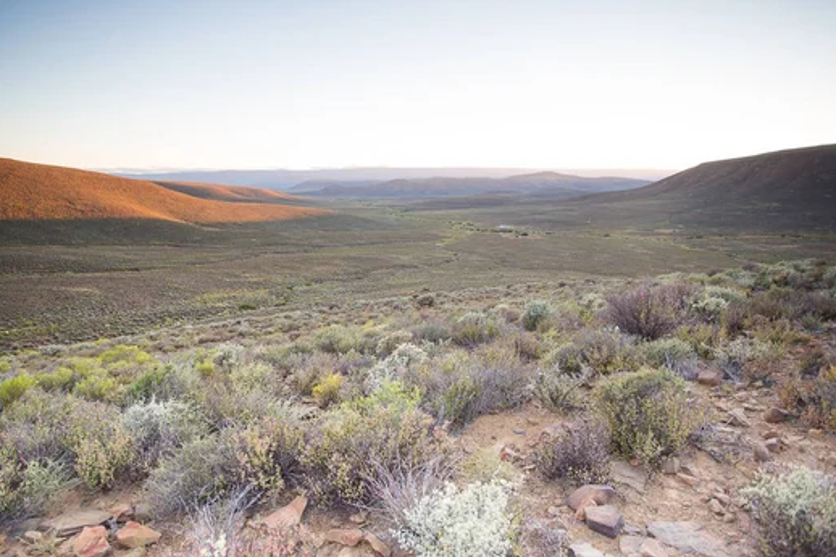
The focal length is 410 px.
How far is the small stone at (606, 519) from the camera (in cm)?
264.8
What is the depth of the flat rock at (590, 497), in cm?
287.9
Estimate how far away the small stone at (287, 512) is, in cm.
282.6
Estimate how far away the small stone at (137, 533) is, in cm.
275.4
